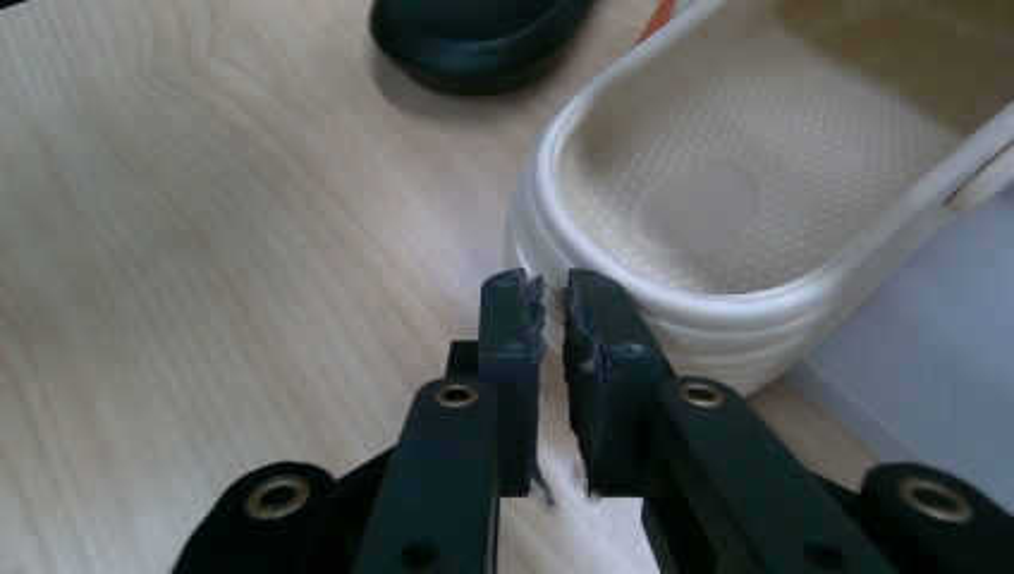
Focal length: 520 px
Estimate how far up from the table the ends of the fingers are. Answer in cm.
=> 5.0
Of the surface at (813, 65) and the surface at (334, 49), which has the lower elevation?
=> surface at (334, 49)
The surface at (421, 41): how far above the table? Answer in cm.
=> 2.4
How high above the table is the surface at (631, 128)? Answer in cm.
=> 2.9
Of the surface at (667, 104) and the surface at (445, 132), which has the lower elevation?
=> surface at (445, 132)
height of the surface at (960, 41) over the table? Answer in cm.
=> 3.4
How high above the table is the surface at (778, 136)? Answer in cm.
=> 2.6
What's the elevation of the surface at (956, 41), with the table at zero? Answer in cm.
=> 3.4
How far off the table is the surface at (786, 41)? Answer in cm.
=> 2.9
